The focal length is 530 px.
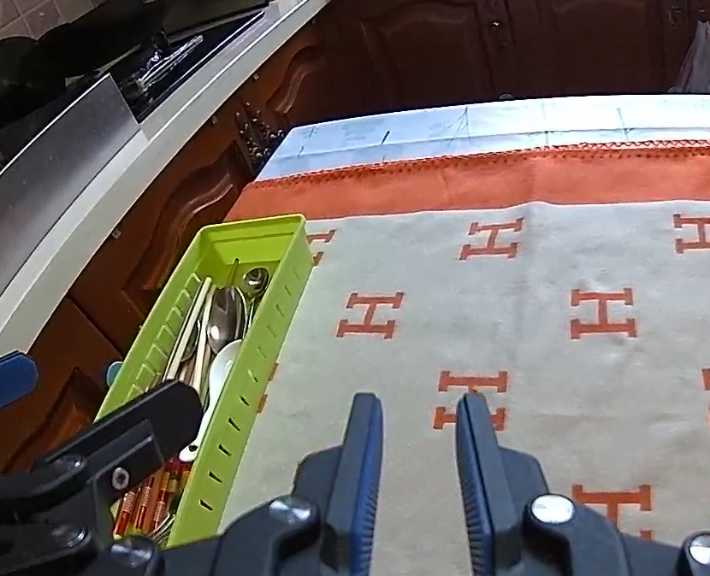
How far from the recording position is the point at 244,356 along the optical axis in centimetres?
35.9

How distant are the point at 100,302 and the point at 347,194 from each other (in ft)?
0.990

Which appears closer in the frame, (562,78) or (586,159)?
(586,159)

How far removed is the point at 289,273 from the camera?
1.389 ft

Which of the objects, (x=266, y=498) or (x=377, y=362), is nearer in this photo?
(x=266, y=498)

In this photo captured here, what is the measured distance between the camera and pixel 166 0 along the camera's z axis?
0.744 meters

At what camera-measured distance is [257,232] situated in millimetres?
472

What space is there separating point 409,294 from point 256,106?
0.525 m

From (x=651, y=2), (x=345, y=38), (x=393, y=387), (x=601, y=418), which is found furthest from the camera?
(x=345, y=38)

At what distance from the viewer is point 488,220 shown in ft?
1.420

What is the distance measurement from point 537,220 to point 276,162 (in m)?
0.355

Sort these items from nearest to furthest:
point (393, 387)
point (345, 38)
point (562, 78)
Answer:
1. point (393, 387)
2. point (562, 78)
3. point (345, 38)

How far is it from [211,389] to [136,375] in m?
0.076

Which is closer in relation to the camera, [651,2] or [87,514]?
[87,514]

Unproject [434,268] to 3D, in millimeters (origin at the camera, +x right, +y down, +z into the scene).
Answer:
(63, -15, 415)

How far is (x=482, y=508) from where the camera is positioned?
0.274 feet

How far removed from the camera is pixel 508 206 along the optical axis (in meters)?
0.436

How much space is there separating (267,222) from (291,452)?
211mm

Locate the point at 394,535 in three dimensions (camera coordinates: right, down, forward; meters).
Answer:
(0.020, 0.143, 0.278)

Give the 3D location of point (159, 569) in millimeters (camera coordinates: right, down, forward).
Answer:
(-32, 45, 71)

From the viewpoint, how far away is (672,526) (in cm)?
22.0

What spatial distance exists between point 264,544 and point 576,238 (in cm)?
37.2

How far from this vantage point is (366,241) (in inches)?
18.33
